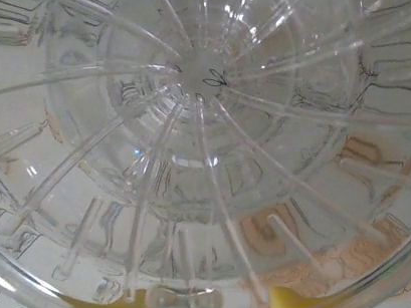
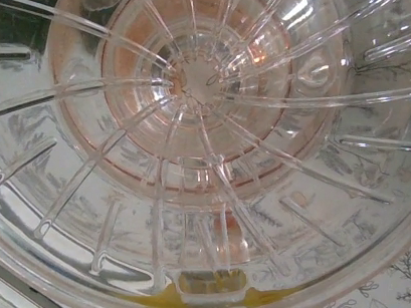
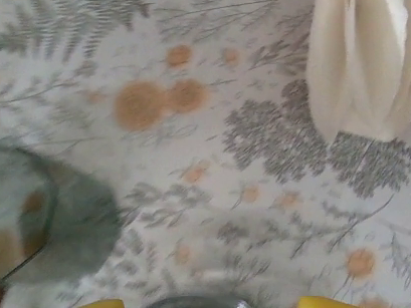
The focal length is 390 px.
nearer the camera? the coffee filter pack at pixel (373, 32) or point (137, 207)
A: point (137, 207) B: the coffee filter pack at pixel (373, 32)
B
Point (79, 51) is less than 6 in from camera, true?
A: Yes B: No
B
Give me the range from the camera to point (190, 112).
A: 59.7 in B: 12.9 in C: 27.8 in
B
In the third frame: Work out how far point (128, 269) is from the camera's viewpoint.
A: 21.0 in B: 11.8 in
B
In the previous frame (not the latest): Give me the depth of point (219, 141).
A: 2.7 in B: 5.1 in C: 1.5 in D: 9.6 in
B
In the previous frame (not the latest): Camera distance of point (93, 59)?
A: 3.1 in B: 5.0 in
B
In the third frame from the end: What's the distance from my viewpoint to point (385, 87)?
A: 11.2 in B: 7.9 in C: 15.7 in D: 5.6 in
D
